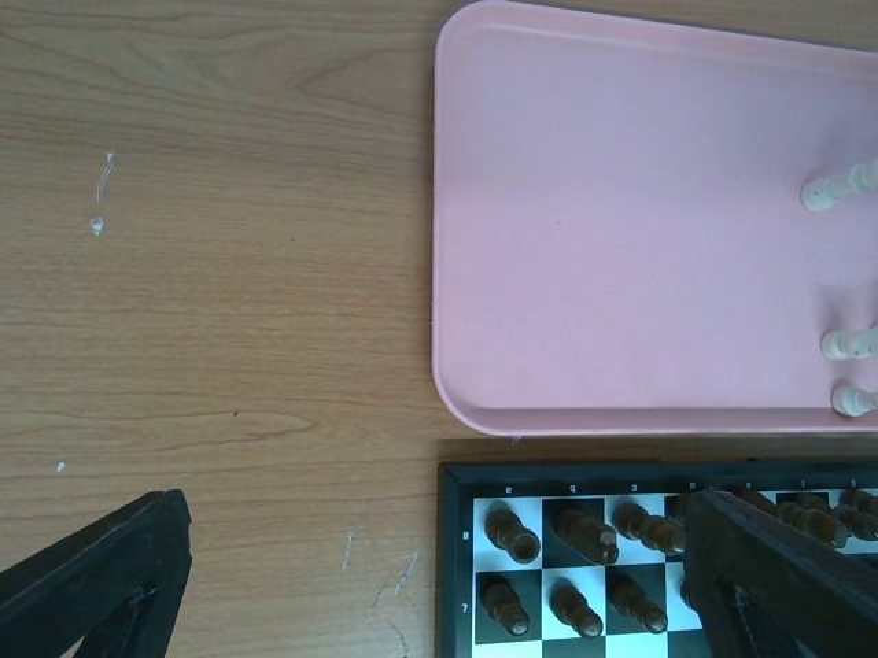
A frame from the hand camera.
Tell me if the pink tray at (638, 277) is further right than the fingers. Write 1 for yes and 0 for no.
1
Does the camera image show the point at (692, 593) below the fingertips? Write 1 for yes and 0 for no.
1.
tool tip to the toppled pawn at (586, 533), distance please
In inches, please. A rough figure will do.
The Euclidean distance from the gripper fingertips to the toppled pawn at (586, 533) is 6 inches.
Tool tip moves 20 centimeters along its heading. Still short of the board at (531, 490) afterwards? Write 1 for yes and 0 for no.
0
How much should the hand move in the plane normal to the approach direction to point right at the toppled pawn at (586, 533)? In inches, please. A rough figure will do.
The in-plane displacement from the gripper axis to the toppled pawn at (586, 533) amounts to 2 inches to the right and 4 inches down.
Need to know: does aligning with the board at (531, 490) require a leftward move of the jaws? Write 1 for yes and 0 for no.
0
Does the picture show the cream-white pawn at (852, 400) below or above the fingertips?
In the picture, the cream-white pawn at (852, 400) is above the fingertips.
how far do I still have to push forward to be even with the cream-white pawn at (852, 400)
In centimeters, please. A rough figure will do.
In the gripper's forward direction, the gap from the tips to the cream-white pawn at (852, 400) measures 18 centimeters.
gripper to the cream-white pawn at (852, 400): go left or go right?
The side of the gripper that the cream-white pawn at (852, 400) is on is the right.
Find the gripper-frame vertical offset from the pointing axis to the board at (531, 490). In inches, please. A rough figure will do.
The up/down move of the end effector in its own frame that lines it up with the board at (531, 490) is 4 inches down.
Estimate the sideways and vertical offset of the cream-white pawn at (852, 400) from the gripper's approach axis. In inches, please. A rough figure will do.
The in-plane displacement from the gripper axis to the cream-white pawn at (852, 400) amounts to 9 inches to the right and 3 inches down.
